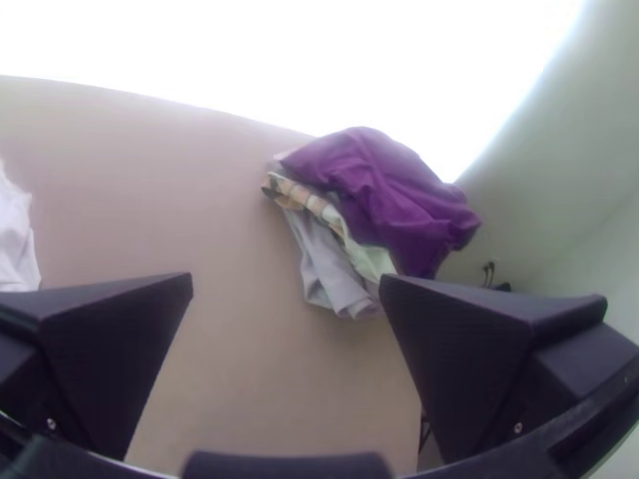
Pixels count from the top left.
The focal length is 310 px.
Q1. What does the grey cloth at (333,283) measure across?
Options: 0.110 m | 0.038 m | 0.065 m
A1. 0.065 m

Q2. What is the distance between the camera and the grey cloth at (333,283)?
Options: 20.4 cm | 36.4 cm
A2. 36.4 cm

